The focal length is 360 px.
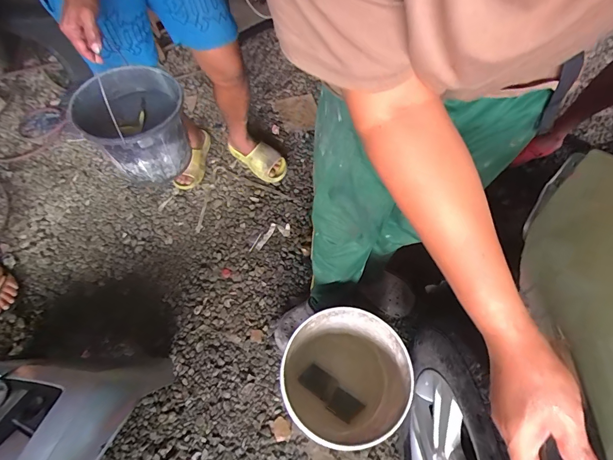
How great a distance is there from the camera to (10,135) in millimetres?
1234

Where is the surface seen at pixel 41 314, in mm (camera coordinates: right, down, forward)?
(-821, 262, 1105)

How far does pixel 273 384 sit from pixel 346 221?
24.15 inches

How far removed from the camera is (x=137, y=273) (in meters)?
1.16

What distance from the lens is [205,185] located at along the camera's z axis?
1311 mm

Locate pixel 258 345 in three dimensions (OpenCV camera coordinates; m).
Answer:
(-0.147, 0.350, 1.085)

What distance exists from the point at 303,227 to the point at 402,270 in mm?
375

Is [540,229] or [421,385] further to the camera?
[421,385]

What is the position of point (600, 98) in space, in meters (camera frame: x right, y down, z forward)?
(0.886, -0.396, 1.076)

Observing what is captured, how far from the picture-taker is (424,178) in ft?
1.13

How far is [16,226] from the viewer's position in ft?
3.94

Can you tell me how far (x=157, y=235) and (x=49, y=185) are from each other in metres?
0.42

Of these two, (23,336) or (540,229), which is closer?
(540,229)

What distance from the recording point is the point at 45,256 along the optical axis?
1.20m

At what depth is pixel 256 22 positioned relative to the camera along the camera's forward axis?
156.7 centimetres

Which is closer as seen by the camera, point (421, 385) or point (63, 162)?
point (421, 385)

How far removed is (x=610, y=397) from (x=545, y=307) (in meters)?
0.10

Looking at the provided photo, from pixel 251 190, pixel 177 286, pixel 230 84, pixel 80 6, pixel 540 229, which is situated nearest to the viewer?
pixel 540 229

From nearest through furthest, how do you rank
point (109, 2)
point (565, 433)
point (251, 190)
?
point (565, 433), point (109, 2), point (251, 190)

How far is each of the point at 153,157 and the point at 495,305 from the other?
83.2cm

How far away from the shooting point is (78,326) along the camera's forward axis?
104.6cm

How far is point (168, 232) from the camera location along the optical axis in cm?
123.5

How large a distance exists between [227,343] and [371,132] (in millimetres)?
916
